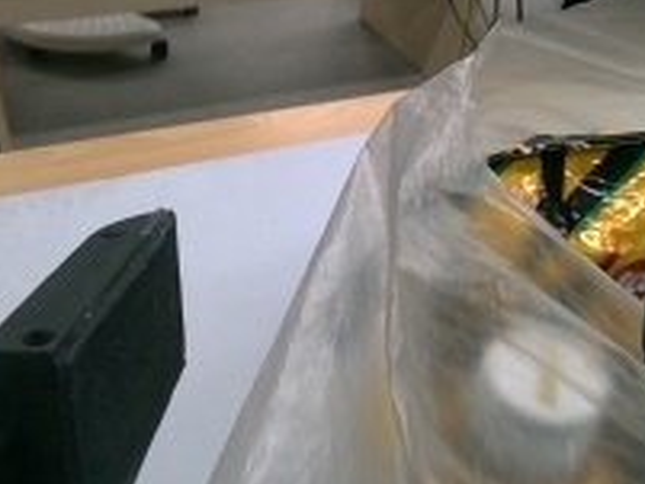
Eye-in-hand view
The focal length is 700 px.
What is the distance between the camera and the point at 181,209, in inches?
18.8 inches
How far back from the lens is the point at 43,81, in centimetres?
183.4 centimetres
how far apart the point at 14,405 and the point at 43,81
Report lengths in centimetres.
195.1 centimetres
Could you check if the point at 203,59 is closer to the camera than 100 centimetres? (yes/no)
No
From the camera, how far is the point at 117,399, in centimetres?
7.8 centimetres
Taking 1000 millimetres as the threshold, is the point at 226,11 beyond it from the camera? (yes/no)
Yes
